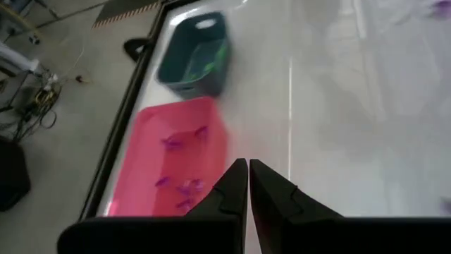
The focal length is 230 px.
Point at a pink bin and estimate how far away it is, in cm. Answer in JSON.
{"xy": [144, 151], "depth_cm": 32.8}
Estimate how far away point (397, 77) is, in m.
0.282
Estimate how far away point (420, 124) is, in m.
0.249
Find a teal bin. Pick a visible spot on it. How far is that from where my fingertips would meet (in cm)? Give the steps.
Where the fingertips would meet: at (248, 169), depth ≈ 11.0 cm
Teal bin: at (180, 67), depth ≈ 41.6 cm
Forward = object depth − fingertip depth = 41.6 − 11.0 = 30.6 cm
Right of the fingertips ≈ -9.7 cm
Down from the fingertips ≈ -13.2 cm
Straight-line distance = √(forward² + right² + down²) = √(30.6² + (-9.7)² + (-13.2)²) = 34.7 cm
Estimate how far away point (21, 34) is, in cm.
359.7
